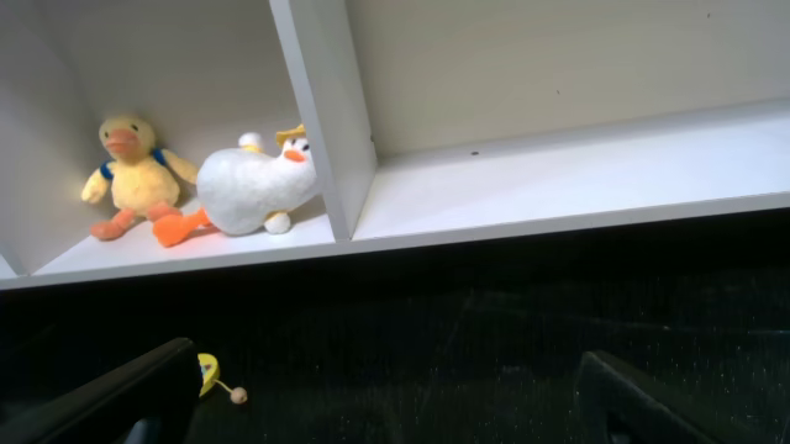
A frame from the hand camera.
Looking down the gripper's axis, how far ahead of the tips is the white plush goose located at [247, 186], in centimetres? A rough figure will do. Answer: 24
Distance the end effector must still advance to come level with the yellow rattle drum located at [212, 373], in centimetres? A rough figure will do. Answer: 16
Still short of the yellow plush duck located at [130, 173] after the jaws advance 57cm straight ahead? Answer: no
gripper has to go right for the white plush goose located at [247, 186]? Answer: no
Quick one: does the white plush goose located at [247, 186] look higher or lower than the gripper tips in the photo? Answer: higher
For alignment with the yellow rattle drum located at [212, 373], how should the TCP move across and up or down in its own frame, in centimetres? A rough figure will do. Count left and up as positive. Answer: +15, -20
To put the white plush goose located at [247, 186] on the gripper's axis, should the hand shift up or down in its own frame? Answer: down
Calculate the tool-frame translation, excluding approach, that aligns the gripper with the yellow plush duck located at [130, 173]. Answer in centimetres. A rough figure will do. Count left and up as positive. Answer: +28, -8
